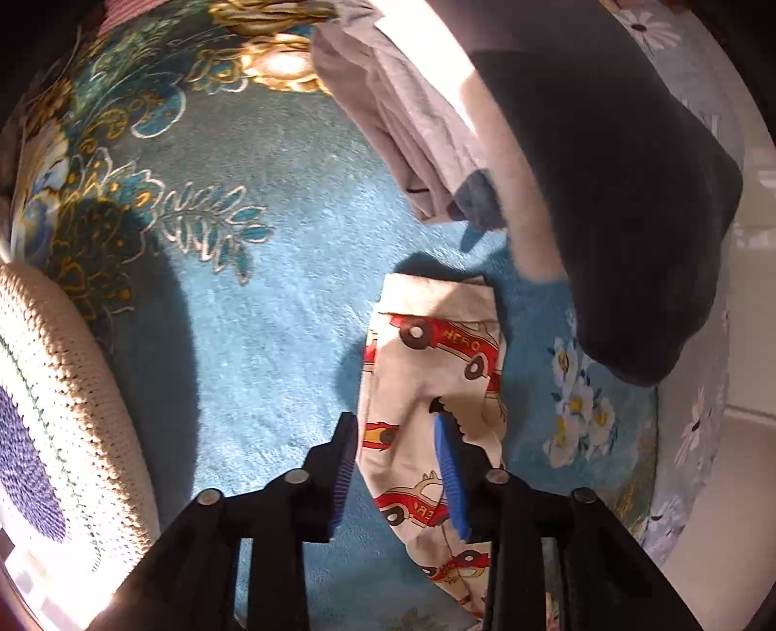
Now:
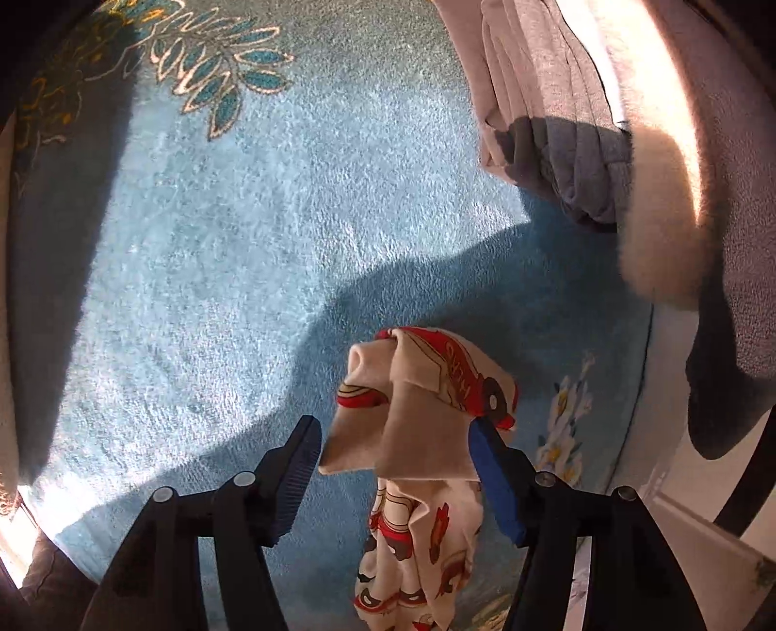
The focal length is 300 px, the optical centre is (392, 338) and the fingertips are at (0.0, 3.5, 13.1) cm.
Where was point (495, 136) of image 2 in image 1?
[418, 197]
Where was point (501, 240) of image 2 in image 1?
[454, 267]
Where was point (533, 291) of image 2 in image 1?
[500, 288]
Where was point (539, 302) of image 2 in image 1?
[509, 294]
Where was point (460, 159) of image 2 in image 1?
[401, 226]
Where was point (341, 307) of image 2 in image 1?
[360, 355]
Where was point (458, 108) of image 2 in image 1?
[385, 187]
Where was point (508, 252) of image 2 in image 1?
[463, 272]
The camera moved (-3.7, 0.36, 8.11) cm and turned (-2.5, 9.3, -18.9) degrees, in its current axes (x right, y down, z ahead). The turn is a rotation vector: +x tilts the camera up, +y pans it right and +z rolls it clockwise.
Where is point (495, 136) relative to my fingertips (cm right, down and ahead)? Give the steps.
Same point in image 1: (418, 197)
Lens distortion: too large to triangulate
Depth by eye ≈ 14.4 cm
Right of the camera ≈ 6.3 cm
Down from the camera ≈ -12.3 cm
From the fingertips = (right, down, depth) - fingertips = (6.3, -12.3, 14.4) - (0.0, 3.5, 13.1) = (6.3, -15.8, 1.3) cm
Between the fingers? no
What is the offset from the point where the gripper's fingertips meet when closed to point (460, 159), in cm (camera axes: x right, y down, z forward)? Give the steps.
Same point in image 1: (401, 226)
Lens distortion: too large to triangulate
Depth by eye ≈ 14.8 cm
Right of the camera ≈ 3.9 cm
Down from the camera ≈ -10.4 cm
From the fingertips = (right, down, depth) - fingertips = (3.9, -10.4, 14.8) - (0.0, 3.5, 13.1) = (3.9, -13.9, 1.7) cm
Between the fingers? no
